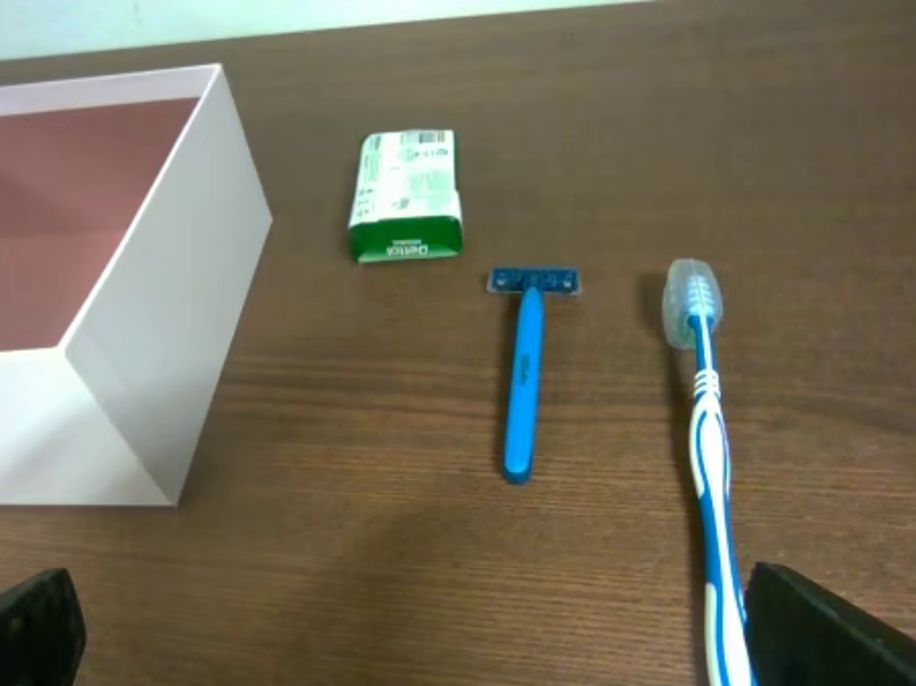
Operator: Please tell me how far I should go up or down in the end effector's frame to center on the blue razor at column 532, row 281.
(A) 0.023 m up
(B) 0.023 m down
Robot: B
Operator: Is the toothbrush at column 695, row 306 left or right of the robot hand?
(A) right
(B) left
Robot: A
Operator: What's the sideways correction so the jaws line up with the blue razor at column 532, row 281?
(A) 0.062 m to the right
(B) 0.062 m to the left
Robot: A
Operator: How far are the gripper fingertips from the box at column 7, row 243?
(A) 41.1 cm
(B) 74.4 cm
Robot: A
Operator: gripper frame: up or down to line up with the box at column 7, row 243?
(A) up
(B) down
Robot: B
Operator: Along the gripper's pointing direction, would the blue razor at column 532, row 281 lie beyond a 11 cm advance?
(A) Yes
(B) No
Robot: A
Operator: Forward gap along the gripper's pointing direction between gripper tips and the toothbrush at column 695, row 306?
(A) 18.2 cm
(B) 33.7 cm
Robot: A
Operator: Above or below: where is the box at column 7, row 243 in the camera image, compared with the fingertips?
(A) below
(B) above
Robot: B
